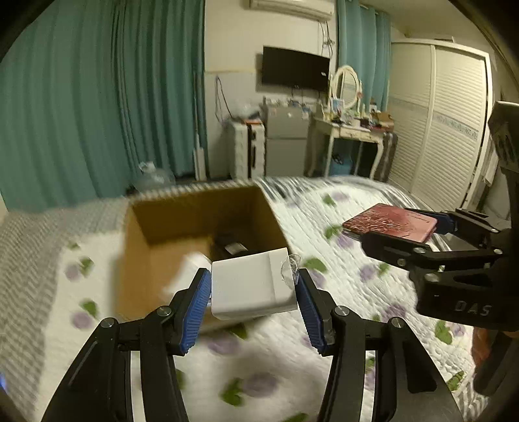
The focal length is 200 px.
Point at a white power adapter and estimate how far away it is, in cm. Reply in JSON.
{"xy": [251, 287], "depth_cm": 11.1}
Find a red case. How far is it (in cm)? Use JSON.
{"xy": [391, 224], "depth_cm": 13.1}
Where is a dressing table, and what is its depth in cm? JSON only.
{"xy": [350, 136], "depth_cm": 165.5}
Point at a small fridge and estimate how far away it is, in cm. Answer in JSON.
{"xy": [285, 143], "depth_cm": 170.3}
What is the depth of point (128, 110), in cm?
153.2
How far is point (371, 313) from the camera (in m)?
0.256
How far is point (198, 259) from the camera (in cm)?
29.7
